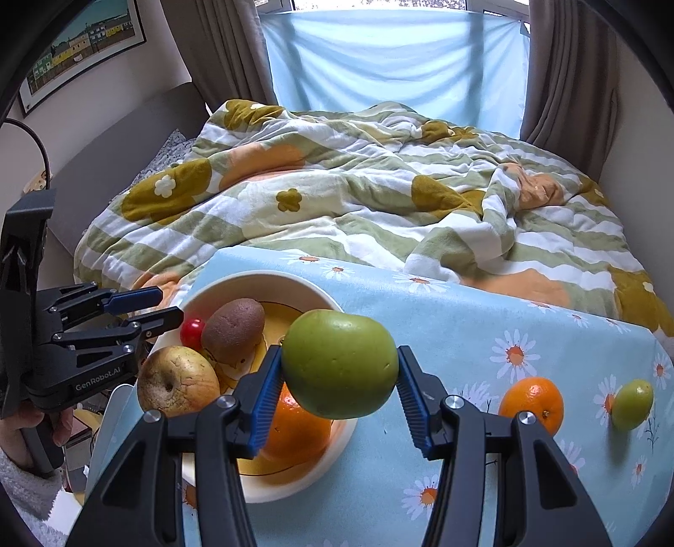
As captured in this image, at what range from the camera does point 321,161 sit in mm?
713

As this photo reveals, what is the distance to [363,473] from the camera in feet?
0.52

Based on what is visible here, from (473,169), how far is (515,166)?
0.14 m

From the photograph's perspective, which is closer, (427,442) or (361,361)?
(427,442)

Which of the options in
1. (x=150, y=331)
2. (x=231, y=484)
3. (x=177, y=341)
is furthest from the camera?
(x=177, y=341)

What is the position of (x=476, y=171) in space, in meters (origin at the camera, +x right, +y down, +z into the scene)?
(0.408, -0.343, 0.626)

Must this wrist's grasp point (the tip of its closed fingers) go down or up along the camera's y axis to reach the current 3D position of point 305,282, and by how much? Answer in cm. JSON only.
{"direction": "up", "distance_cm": 4.1}

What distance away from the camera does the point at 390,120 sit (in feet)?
2.72

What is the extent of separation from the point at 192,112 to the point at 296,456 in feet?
5.19

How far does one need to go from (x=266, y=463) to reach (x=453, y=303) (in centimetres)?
21.6

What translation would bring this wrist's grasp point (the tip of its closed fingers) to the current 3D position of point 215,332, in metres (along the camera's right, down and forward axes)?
(-0.103, 0.001, 0.067)

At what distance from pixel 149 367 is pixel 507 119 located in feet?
5.09

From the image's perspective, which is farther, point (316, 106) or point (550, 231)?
point (316, 106)

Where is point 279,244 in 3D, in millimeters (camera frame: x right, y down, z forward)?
(-128, -94, 552)

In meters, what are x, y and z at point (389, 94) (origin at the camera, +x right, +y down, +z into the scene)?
(0.259, -0.968, 1.011)

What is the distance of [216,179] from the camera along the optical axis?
0.66 metres

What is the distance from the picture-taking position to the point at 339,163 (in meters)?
0.70

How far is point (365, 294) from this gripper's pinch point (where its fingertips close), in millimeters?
125

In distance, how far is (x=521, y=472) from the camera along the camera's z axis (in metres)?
0.04

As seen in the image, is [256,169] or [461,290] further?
[256,169]

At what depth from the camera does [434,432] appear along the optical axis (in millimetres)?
67

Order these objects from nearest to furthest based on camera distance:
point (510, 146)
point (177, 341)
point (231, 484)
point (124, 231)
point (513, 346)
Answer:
point (231, 484)
point (513, 346)
point (177, 341)
point (124, 231)
point (510, 146)

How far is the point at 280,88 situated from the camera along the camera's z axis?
109.4 cm

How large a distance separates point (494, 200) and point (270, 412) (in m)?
0.59

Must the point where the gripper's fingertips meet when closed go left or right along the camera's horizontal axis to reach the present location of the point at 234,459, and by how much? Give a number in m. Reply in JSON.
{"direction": "left", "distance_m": 0.031}

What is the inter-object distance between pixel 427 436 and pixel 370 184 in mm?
601

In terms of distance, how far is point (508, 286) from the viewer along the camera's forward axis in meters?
0.40
